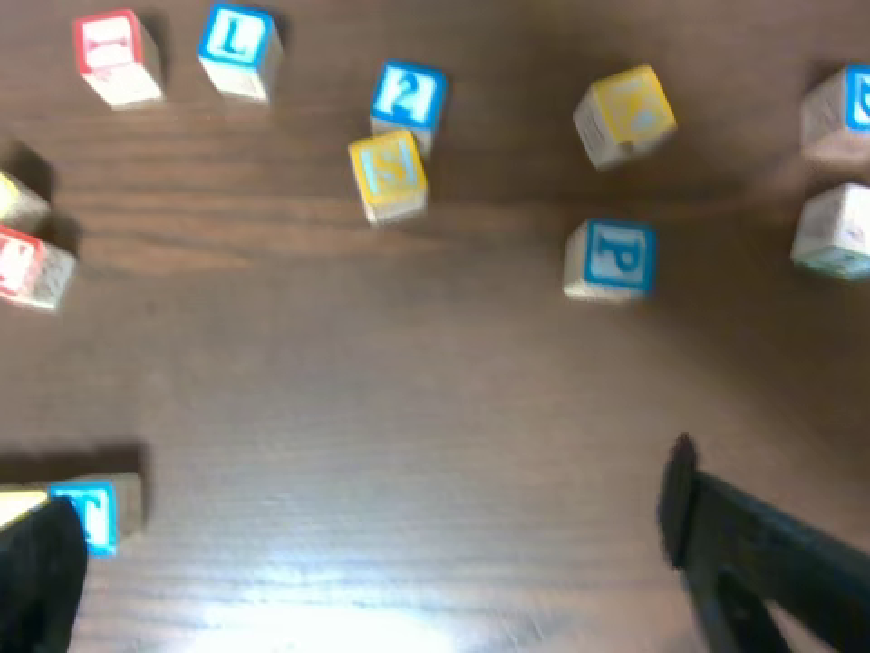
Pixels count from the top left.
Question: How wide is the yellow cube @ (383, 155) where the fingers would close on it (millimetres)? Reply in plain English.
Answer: From the image, the width of the yellow cube @ (383, 155) is estimated at 31 millimetres.

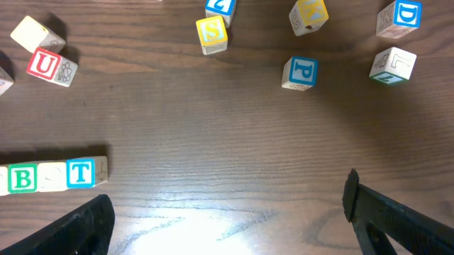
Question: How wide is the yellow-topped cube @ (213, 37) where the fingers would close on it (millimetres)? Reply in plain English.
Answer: From the image, the width of the yellow-topped cube @ (213, 37) is estimated at 30 millimetres.

